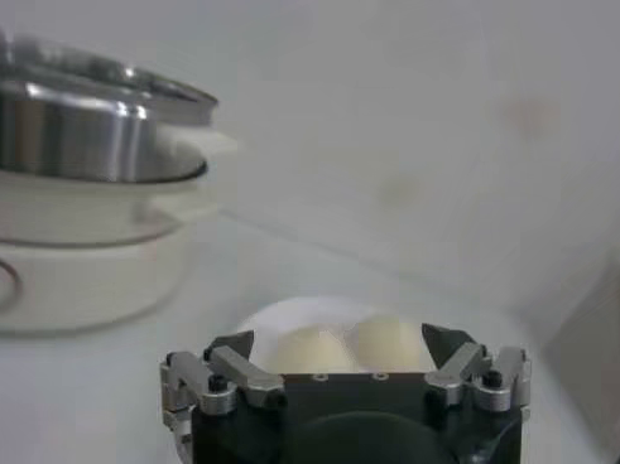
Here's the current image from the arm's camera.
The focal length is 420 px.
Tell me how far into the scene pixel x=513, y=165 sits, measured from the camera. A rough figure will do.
66 cm.
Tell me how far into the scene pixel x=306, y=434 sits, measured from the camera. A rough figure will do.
13 cm.
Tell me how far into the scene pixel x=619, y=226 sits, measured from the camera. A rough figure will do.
65 cm.
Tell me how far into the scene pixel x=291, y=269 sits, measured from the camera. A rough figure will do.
70 cm.
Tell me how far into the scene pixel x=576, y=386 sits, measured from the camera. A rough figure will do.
70 cm.
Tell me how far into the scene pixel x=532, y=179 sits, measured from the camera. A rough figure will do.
66 cm.
